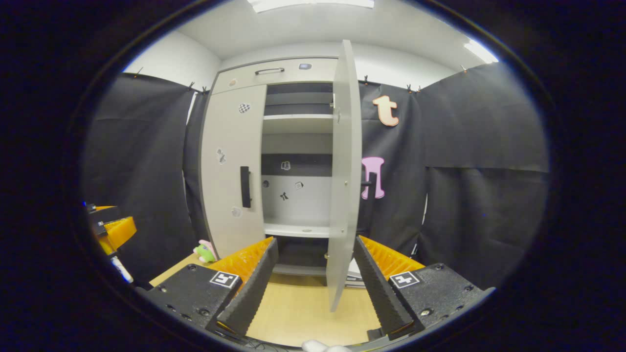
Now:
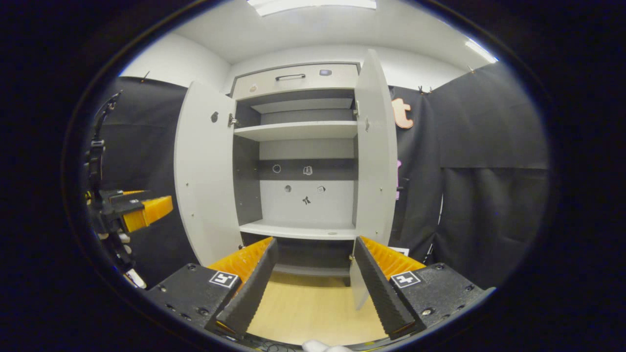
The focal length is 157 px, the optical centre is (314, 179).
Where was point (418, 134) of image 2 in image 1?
[403, 132]
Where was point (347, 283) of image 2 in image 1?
[323, 282]
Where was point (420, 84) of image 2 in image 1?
[409, 82]
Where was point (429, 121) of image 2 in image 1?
[416, 119]
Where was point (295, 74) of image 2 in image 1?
[274, 68]
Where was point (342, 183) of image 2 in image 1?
[320, 179]
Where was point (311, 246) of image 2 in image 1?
[288, 243]
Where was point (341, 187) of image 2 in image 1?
[318, 184]
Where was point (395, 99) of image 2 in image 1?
[381, 96]
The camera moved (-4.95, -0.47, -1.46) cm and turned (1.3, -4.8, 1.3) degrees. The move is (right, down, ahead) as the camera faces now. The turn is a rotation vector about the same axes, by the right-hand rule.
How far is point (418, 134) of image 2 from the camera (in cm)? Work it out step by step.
Match in image 1: (403, 132)
Lens distortion: too large to triangulate
Depth ~ 92.1 cm
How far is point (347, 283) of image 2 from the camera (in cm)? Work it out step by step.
Match in image 1: (323, 282)
Lens distortion: too large to triangulate
Depth ~ 61.4 cm
